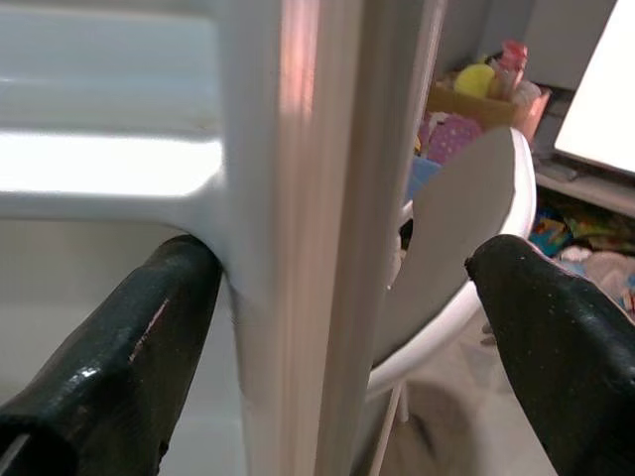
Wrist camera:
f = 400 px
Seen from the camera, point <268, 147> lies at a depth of 77 millimetres.
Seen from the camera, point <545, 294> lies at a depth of 75 millimetres.
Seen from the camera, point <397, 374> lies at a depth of 238 millimetres.
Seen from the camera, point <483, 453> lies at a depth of 870 millimetres.
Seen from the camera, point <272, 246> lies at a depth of 87 millimetres.
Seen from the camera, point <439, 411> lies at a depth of 940 millimetres.
